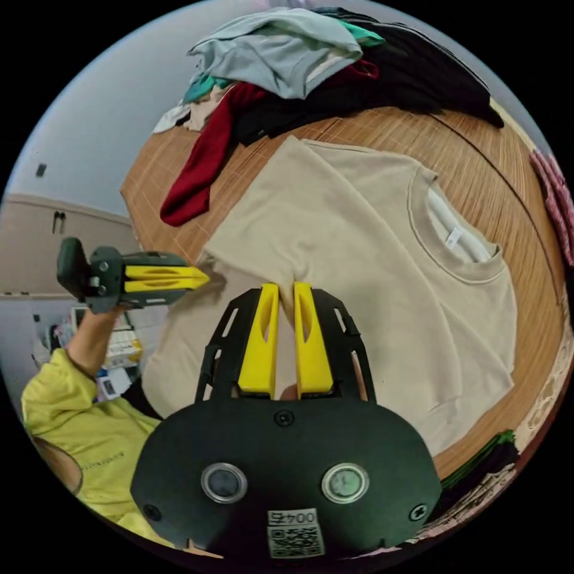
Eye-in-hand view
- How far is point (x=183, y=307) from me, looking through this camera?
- 290 mm.
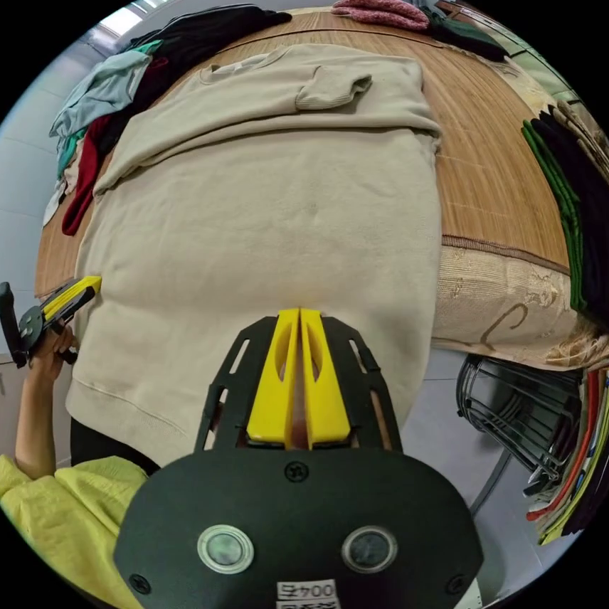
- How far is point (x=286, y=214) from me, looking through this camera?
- 183 mm.
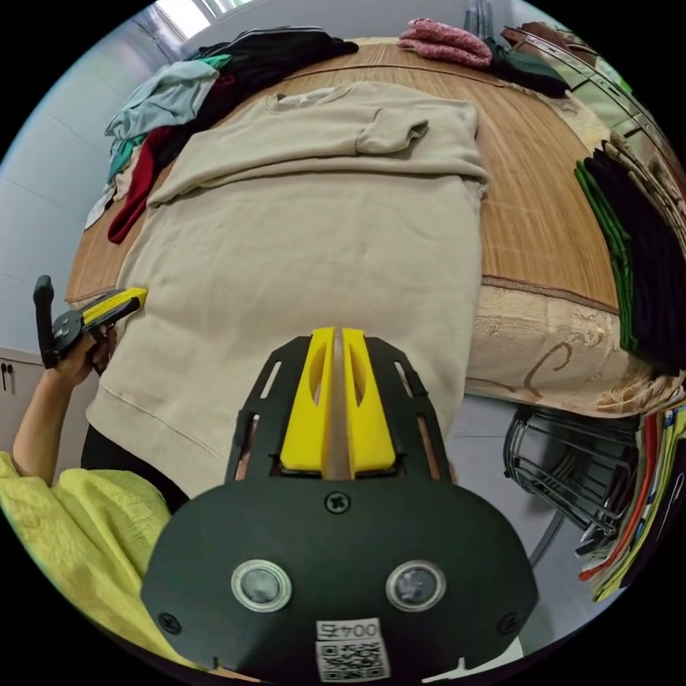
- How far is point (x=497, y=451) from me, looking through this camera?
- 649 mm.
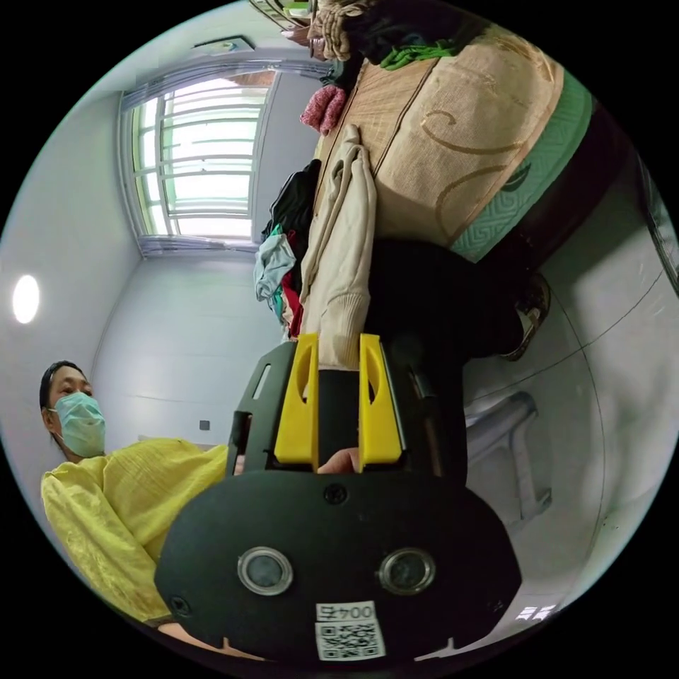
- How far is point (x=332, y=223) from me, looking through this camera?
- 502 mm.
